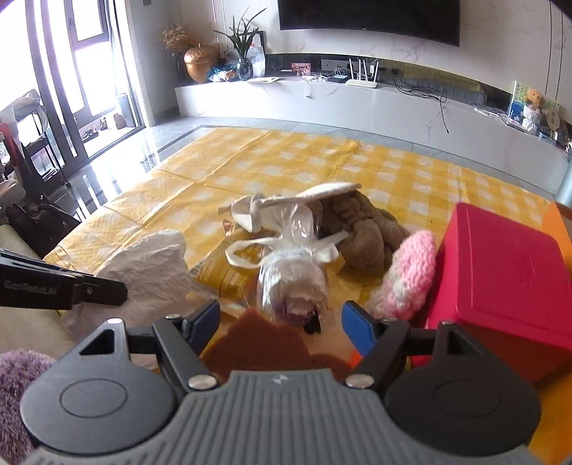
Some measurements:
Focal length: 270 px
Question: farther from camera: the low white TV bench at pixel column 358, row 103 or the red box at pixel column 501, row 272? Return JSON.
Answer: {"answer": "low white TV bench"}

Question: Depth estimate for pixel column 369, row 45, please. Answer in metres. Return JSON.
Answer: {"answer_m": 1.38}

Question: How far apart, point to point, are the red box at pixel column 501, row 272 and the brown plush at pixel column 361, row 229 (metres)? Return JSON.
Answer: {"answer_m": 0.15}

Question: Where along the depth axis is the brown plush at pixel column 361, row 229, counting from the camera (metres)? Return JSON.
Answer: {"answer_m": 0.27}

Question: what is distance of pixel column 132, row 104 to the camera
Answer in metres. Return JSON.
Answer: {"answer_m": 2.09}

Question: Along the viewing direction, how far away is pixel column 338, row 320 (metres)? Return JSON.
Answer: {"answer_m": 0.24}

